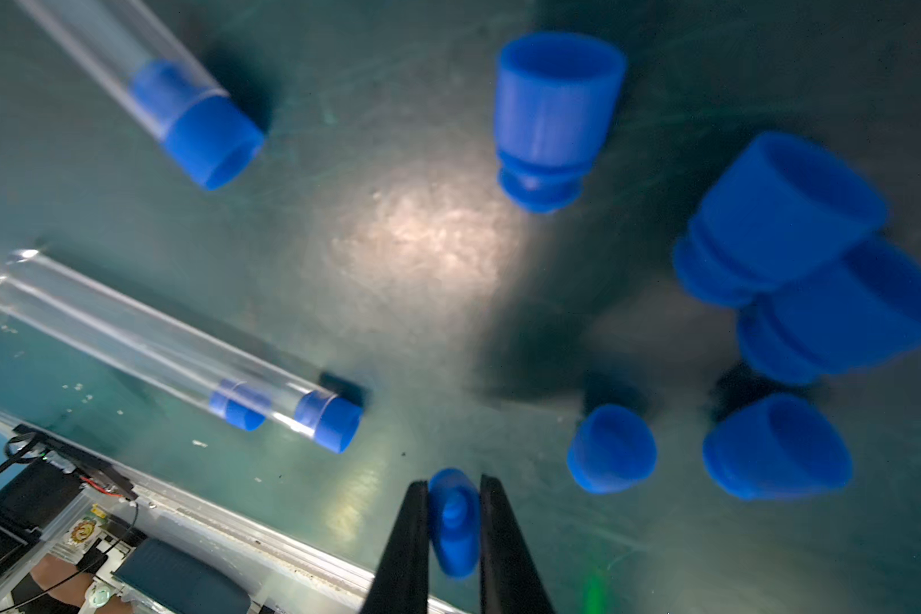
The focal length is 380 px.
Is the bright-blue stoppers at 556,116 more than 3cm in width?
nope

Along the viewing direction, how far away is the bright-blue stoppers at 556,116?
4.8cm

